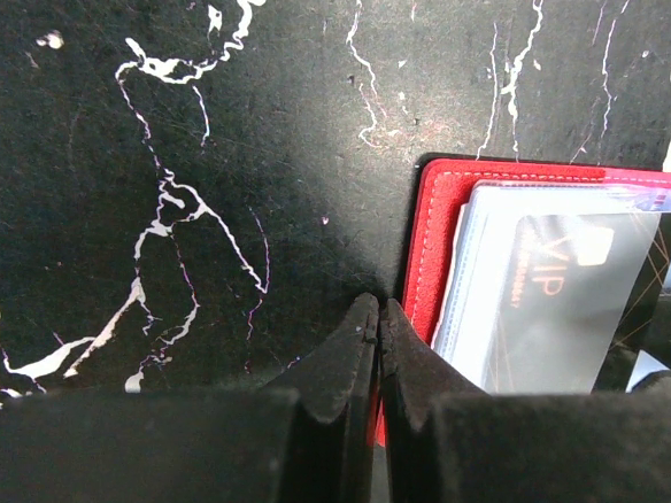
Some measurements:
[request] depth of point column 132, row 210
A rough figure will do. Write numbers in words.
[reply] twelve centimetres
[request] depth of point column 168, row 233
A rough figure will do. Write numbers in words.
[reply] thirteen centimetres
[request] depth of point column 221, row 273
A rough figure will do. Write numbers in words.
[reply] fourteen centimetres
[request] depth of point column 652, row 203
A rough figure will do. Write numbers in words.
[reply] fourteen centimetres
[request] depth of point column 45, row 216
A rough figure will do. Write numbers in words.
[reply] twelve centimetres
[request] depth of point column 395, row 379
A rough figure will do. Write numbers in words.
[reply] eight centimetres
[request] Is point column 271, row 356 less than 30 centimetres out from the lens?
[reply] yes
